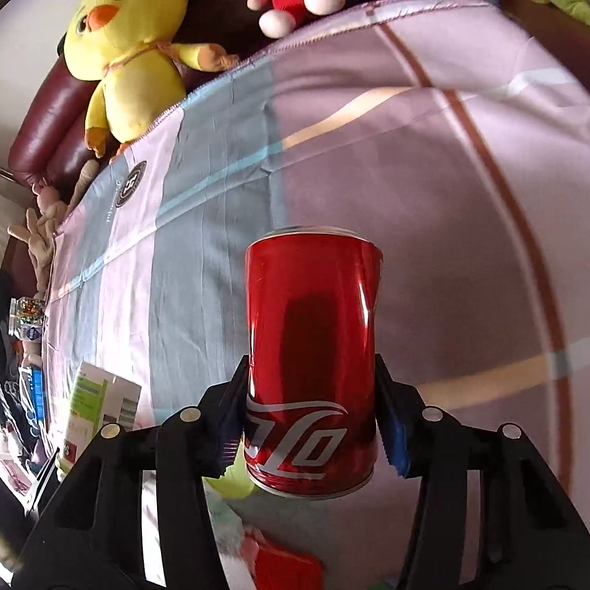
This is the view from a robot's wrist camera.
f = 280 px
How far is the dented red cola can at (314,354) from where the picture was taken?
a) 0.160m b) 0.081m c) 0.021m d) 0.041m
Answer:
b) 0.081m
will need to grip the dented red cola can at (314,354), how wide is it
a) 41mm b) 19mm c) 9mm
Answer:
a) 41mm
